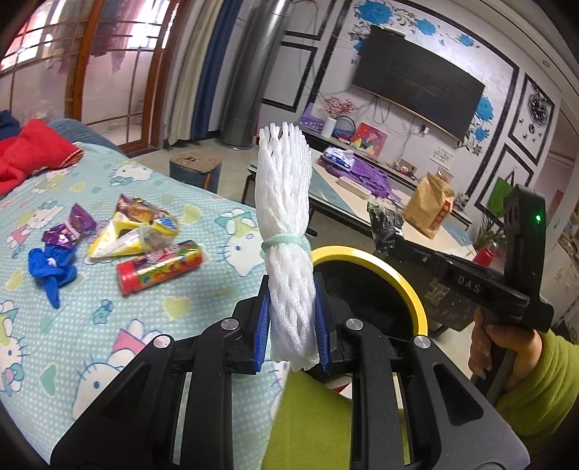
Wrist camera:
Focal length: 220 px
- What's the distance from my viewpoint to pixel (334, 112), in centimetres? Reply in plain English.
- Along the camera's viewing axis, pixel (334, 112) is 191.0 centimetres out.
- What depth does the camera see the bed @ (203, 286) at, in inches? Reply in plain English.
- The bed @ (203, 286) sits 8.5 inches from the camera.
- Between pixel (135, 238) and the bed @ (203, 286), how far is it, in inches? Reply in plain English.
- Measured point to point, the bed @ (203, 286) and pixel (135, 238) are 3.7 inches apart.
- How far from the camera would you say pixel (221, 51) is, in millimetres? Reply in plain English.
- Measured from the camera, pixel (221, 51) is 1481 millimetres away.
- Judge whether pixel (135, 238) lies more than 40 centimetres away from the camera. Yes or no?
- No
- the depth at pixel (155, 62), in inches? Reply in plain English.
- Pixel (155, 62) lies at roughly 49.6 inches from the camera.
